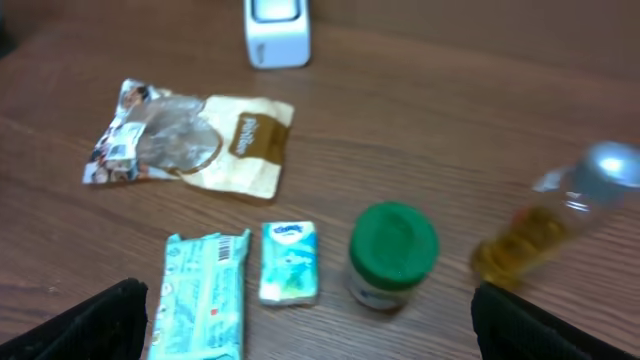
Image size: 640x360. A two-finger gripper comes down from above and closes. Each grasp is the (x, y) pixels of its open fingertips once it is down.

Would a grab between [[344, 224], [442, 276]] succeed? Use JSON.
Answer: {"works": true}

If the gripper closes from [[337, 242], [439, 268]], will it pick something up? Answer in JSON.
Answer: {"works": true}

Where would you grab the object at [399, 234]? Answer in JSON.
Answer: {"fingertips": [[340, 234], [438, 280]]}

